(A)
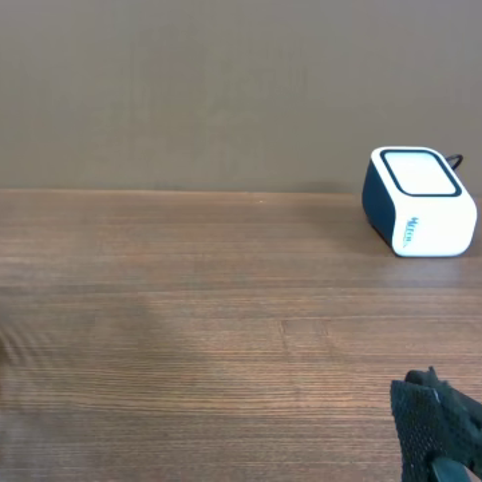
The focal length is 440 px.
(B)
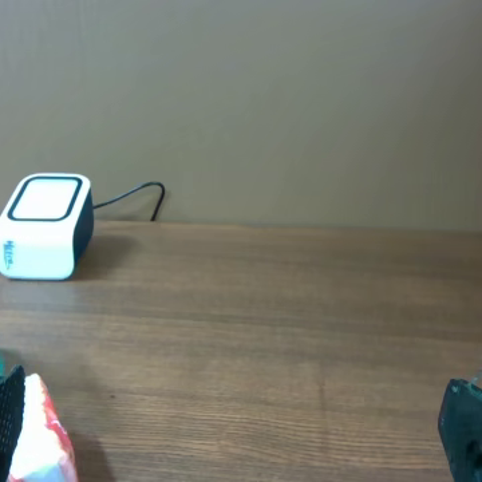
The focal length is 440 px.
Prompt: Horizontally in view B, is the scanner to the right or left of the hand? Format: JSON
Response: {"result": "left"}

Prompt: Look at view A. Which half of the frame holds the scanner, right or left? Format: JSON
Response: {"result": "right"}

